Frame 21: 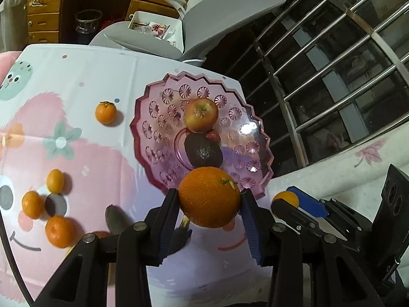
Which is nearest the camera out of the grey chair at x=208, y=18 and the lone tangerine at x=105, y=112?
the lone tangerine

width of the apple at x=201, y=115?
6.4cm

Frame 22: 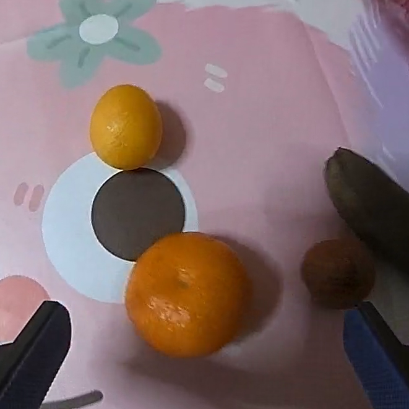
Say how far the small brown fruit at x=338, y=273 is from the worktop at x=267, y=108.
8.8cm

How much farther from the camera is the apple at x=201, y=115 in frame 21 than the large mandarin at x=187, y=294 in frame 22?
18.6cm

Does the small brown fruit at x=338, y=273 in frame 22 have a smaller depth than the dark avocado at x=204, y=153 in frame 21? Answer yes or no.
yes

